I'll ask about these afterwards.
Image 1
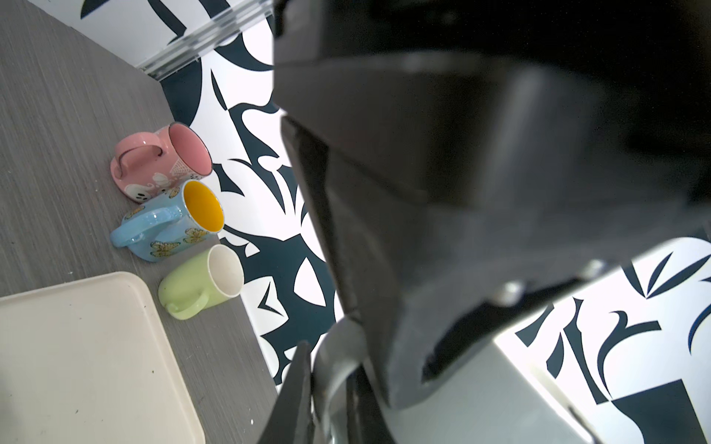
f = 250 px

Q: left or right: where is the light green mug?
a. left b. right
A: a
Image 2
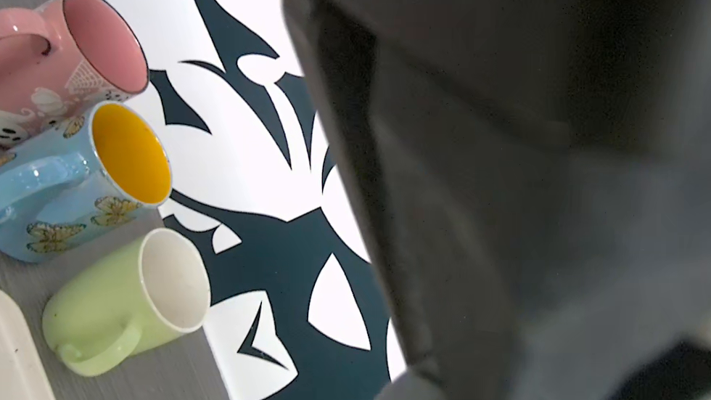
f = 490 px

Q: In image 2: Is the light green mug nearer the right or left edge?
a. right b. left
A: b
